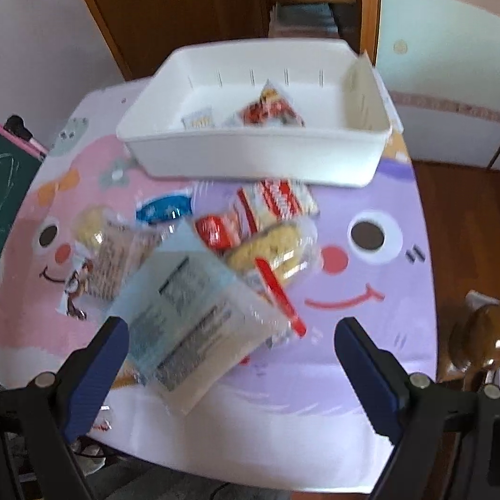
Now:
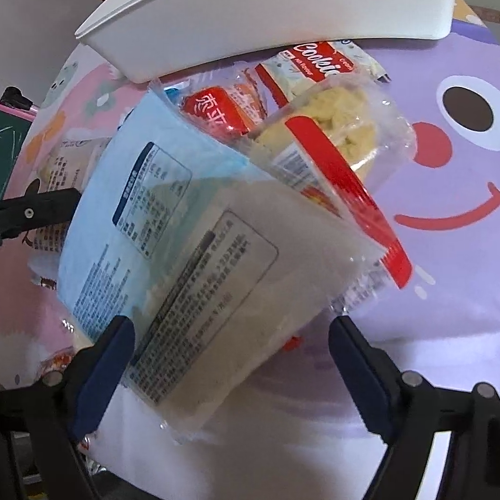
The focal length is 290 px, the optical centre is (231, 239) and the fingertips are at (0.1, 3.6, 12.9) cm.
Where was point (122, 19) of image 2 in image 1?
[154, 141]
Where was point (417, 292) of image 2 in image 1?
[312, 340]
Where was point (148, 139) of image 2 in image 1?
[186, 255]
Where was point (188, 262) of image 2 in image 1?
[202, 318]
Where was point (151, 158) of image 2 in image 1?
[187, 265]
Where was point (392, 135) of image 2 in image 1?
[308, 260]
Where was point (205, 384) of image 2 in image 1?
[201, 379]
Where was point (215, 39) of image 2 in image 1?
[214, 168]
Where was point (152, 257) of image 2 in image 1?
[182, 314]
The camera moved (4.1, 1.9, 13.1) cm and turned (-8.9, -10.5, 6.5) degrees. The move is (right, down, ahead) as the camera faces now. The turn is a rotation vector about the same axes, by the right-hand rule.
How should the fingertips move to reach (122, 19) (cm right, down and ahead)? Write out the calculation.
Same point in image 1: (154, 141)
Lens distortion: too large to triangulate
Depth by eye ~ 16.3 cm
Right of the camera ~ -8.4 cm
Down from the camera ~ -17.0 cm
From the fingertips = (right, down, depth) - fingertips = (-8.4, -17.0, 16.3) - (0.1, 3.6, 12.9) = (-8.5, -20.6, 3.4) cm
Would the fingertips close on that exact spot? no
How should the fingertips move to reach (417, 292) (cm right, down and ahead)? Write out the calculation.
Same point in image 1: (312, 340)
Lens distortion: too large to triangulate
Depth by eye ~ 12.0 cm
Right of the camera ~ 9.2 cm
Down from the camera ~ 2.6 cm
From the fingertips = (right, down, depth) - fingertips = (9.2, 2.6, 12.0) - (0.1, 3.6, 12.9) = (9.1, -1.0, -0.9) cm
Would the fingertips close on that exact spot? no
